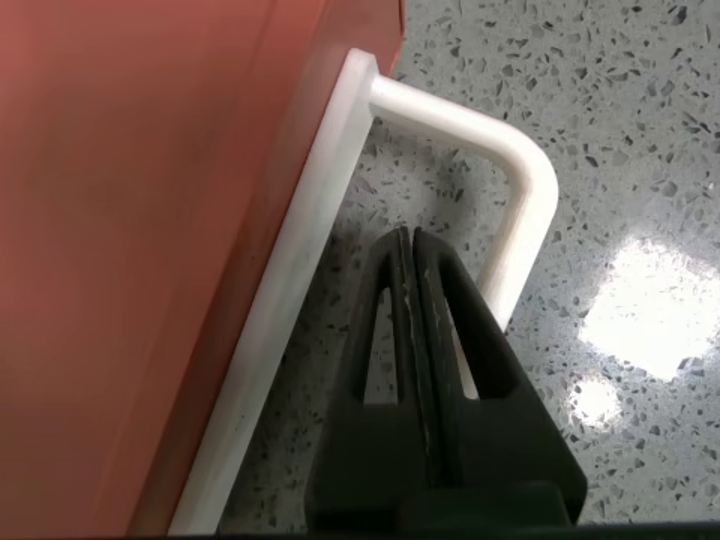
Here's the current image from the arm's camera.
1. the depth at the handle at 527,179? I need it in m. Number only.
0.105
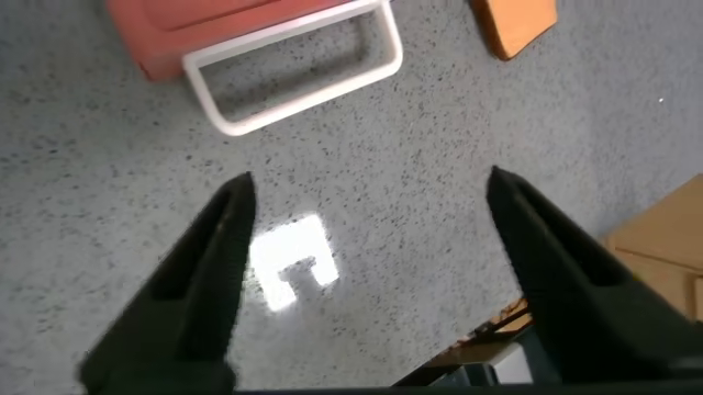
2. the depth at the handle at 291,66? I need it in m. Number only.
0.277
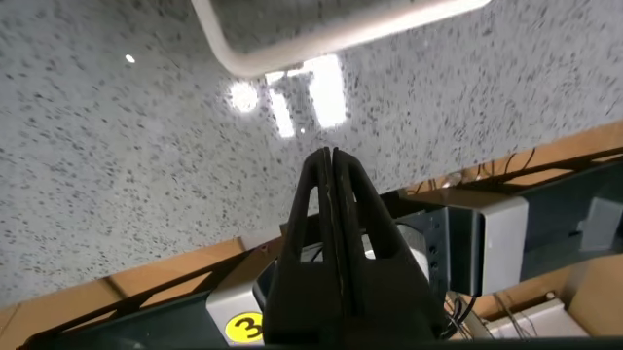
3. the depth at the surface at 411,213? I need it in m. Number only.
0.354
